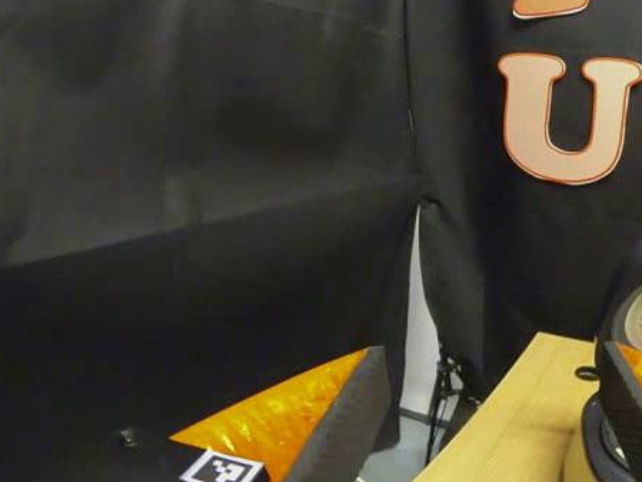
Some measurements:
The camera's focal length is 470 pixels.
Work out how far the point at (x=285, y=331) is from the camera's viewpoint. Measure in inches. 32.9 inches.
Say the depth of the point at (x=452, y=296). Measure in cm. 116.1 centimetres.
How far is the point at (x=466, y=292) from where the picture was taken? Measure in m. 1.149 metres.
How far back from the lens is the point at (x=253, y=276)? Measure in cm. 74.9 centimetres.
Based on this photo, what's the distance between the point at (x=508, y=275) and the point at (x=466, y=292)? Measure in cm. 13.2 centimetres.
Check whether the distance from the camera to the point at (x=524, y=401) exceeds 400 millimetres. Yep.
